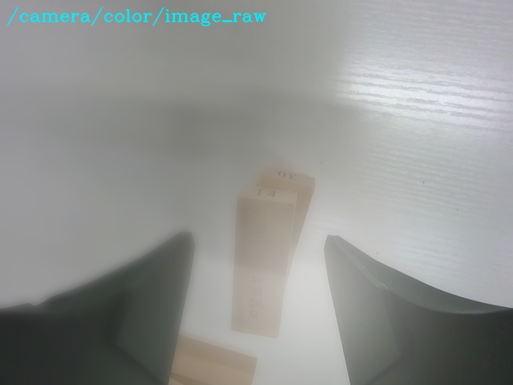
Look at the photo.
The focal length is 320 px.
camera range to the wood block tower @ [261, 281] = 14.4 cm
